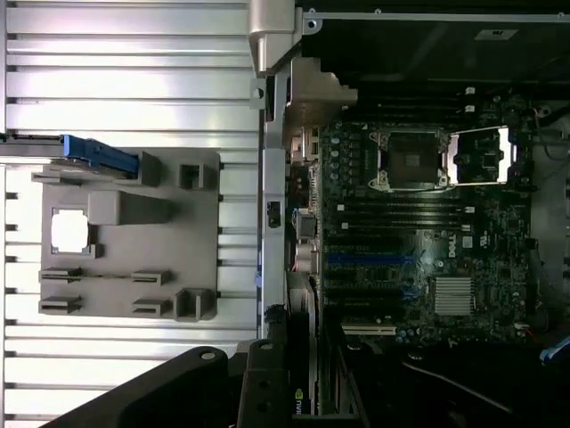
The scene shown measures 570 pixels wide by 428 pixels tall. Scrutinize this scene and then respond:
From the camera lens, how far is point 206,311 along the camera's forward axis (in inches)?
16.24

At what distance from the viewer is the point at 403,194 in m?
0.41

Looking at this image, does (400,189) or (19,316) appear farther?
(19,316)

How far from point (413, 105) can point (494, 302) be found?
0.25 m

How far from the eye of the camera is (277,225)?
0.867ft

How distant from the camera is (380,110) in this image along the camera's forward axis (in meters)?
0.41

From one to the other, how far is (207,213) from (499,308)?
0.37 meters

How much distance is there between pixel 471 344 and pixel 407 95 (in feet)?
0.99

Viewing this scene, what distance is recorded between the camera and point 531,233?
42.7cm

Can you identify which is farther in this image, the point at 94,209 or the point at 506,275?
the point at 506,275

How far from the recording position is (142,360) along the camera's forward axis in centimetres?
43.4

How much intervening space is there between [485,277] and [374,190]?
16.8 cm

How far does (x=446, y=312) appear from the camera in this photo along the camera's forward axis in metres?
0.41

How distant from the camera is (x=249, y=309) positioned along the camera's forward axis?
1.417 ft

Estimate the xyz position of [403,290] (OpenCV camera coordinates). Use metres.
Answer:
(0.140, 0.085, 0.412)

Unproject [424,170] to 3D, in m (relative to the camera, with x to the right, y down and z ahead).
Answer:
(0.164, -0.056, 0.410)

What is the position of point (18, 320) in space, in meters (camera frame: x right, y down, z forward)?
(-0.338, 0.130, 0.441)

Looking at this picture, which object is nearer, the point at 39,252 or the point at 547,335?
the point at 547,335

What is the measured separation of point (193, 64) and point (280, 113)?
0.22 meters

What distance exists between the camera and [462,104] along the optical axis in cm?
40.3

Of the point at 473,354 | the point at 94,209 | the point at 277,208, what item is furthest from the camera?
the point at 473,354

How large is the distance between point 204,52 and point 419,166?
298mm

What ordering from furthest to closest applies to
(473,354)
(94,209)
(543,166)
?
(543,166) > (473,354) > (94,209)
